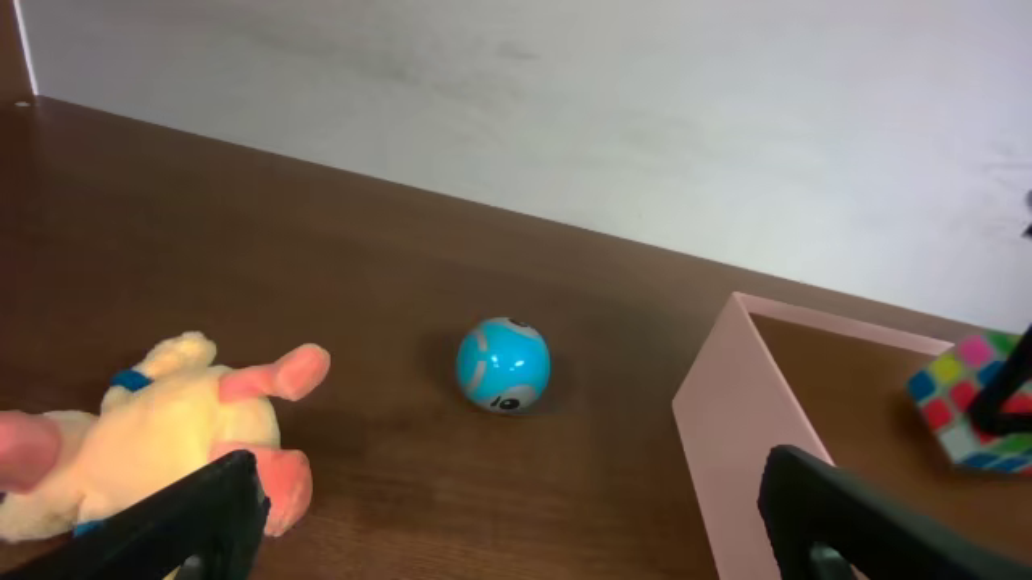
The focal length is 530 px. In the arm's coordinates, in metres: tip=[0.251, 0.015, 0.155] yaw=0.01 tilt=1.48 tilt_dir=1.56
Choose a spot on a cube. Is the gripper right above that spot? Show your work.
Cube: pixel (965, 401)
Going straight down, the gripper lands: below the image
Offset right in the image ≈ 0.275 m
Offset up in the image ≈ 0.152 m
Image right, in the arm's axes = (cos(yaw), sin(yaw)) = (cos(0.01), sin(0.01)) = (1.000, 0.010)
Image up, in the arm's axes = (-sin(yaw), cos(yaw)) = (-0.010, 1.000)
Move = offset right × image right + offset up × image up = 0.275 × (1.000, 0.010) + 0.152 × (-0.010, 1.000) = (0.273, 0.155) m
New position = tip + move = (0.251, 0.015) + (0.273, 0.155) = (0.524, 0.170) m
Distance to move = √(0.273² + 0.155²) = 0.314 m
Lined up (within 0.02 m)? 0.314 ≥ 0.02, so no
